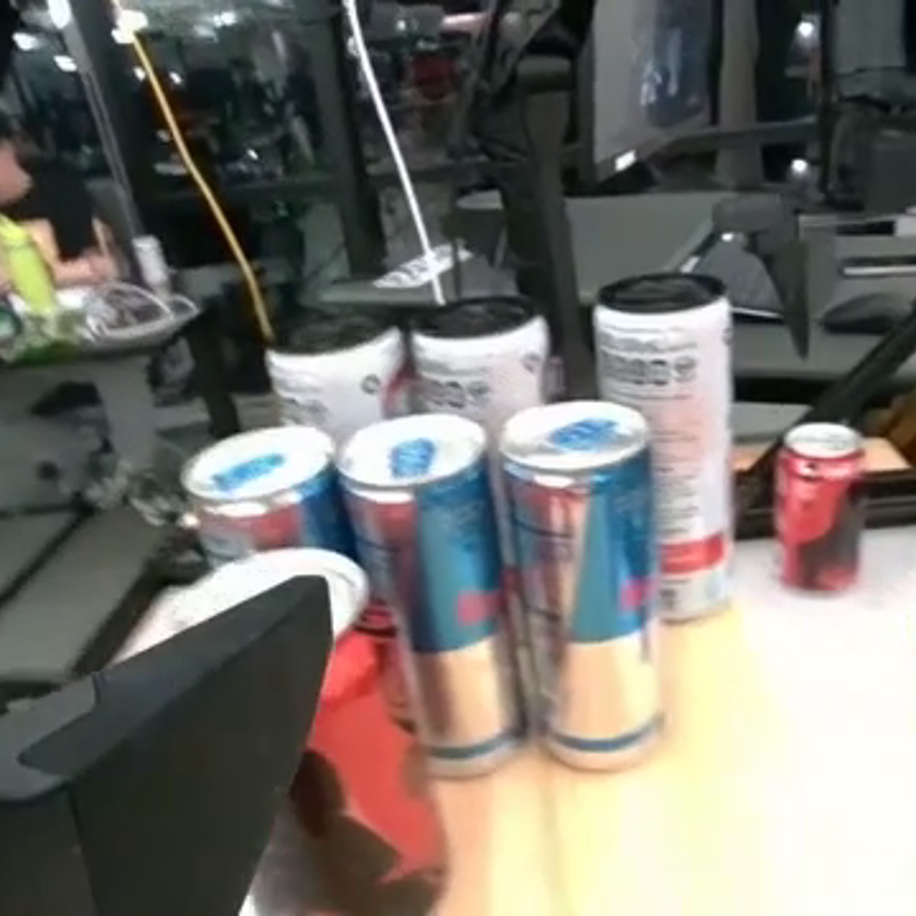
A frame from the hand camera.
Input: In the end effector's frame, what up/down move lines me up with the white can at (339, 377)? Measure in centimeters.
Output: down 2.4
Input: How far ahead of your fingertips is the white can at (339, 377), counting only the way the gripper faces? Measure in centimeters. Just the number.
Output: 22.4
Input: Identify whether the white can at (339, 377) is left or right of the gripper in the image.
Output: left
